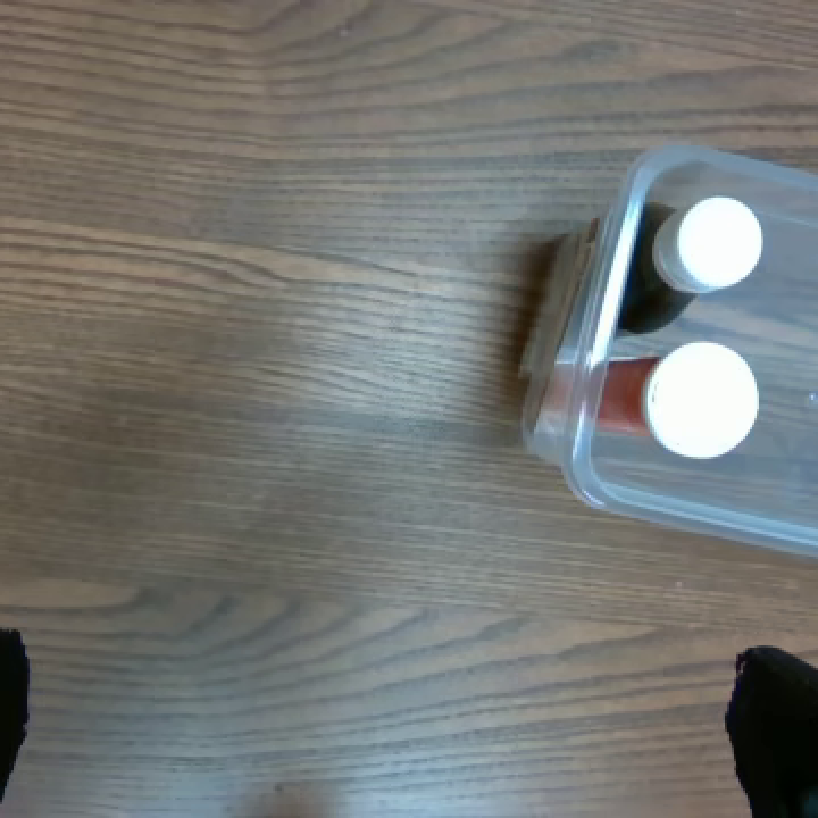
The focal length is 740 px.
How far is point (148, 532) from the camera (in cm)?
33.9
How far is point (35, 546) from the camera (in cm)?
33.4
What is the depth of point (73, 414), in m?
0.33
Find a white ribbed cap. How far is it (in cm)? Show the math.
Pixel: (707, 237)
Edges: (696, 204), (720, 287)
Size in pixels = sqrt((720 - 696)**2 + (287 - 204)**2) = 86 px
True size ~ 2.8 cm
Distance from the camera = focal length * true size / size in pixels = 740 * 2.8 / 86 = 24.1 cm
